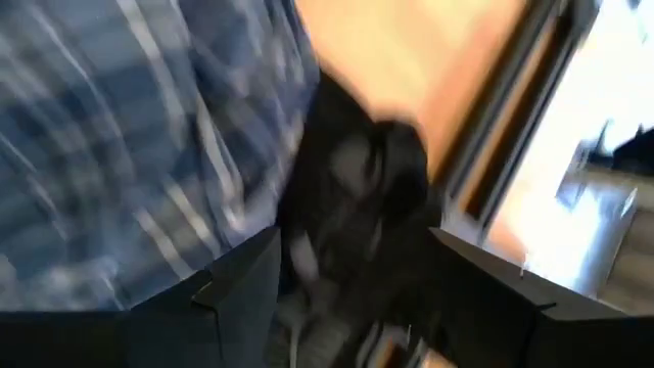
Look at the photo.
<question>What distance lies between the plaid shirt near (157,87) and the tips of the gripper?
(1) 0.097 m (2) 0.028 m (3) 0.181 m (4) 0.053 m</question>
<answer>1</answer>
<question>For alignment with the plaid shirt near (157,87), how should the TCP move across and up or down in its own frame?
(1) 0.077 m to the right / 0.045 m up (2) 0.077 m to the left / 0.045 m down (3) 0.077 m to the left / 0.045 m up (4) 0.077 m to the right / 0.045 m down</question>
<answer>3</answer>
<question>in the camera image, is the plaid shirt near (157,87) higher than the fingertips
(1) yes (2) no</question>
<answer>1</answer>
